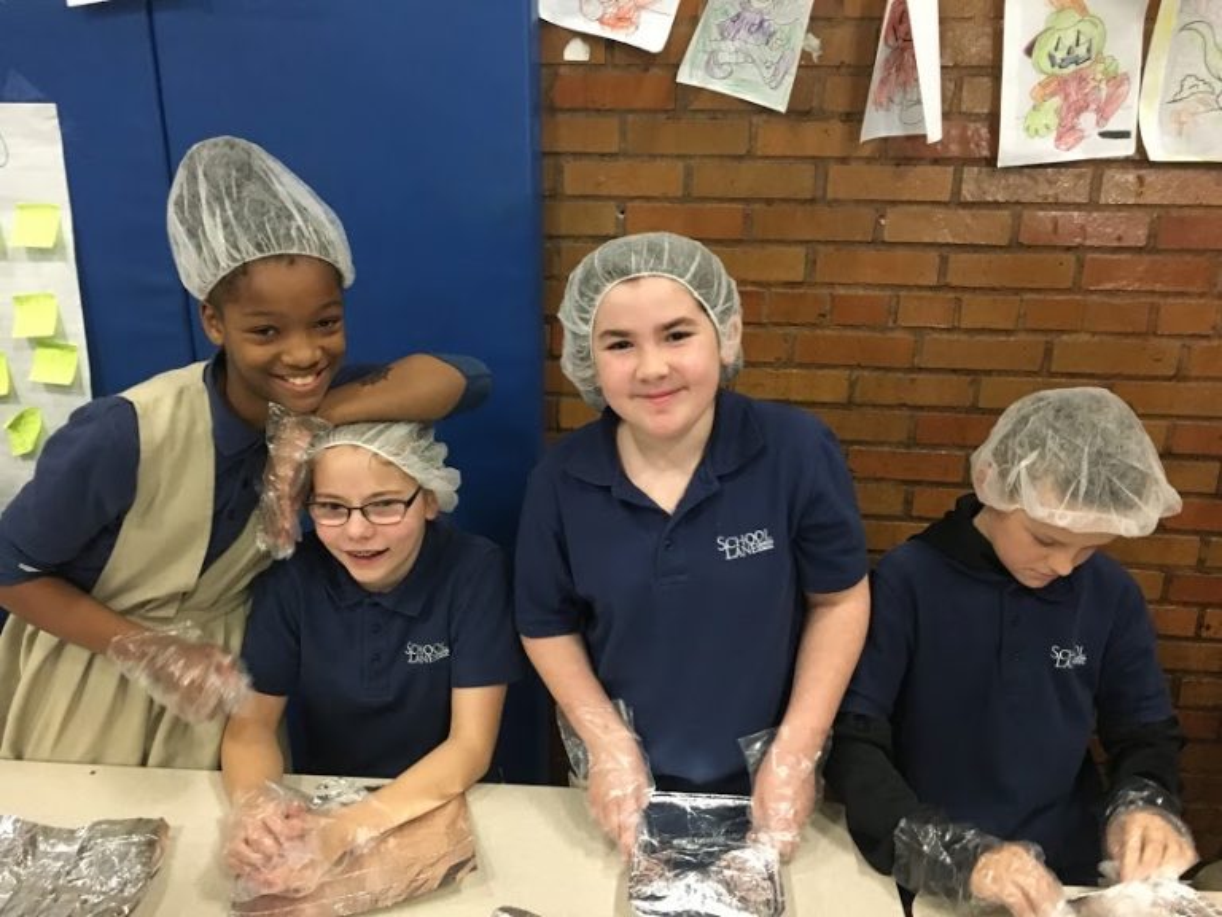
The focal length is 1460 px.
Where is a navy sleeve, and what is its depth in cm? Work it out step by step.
Pixel: (828, 516)
Edge pixels: (817, 421), (834, 591)
Span in the image = sqrt((834 - 817)^2 + (591 - 421)^2) = 171 px
True span ≈ 20.6 cm
Depth = focal length * true span / span in the image = 1460 * 20.6 / 171 = 175.9 cm
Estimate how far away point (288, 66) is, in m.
1.969
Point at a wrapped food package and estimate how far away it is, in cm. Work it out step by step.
Pixel: (384, 870)
Edge pixels: (231, 911), (470, 835)
Span in the image = sqrt((470 - 231)^2 + (911 - 835)^2) = 251 px
True span ≈ 27.6 cm
Depth = focal length * true span / span in the image = 1460 * 27.6 / 251 = 160.5 cm
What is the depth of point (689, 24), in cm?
210.9
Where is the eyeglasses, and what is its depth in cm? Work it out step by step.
Pixel: (366, 510)
Edge pixels: (311, 515), (414, 502)
Span in the image = sqrt((414 - 311)^2 + (515 - 502)^2) = 104 px
True span ≈ 12.5 cm
Depth = focal length * true span / span in the image = 1460 * 12.5 / 104 = 175.5 cm
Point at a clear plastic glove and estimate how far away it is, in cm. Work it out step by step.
Pixel: (285, 479)
Edge pixels: (274, 558), (295, 414)
Span in the image = sqrt((295 - 274)^2 + (558 - 414)^2) = 146 px
True span ≈ 17.4 cm
Depth = focal length * true span / span in the image = 1460 * 17.4 / 146 = 174.0 cm
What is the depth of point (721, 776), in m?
1.790
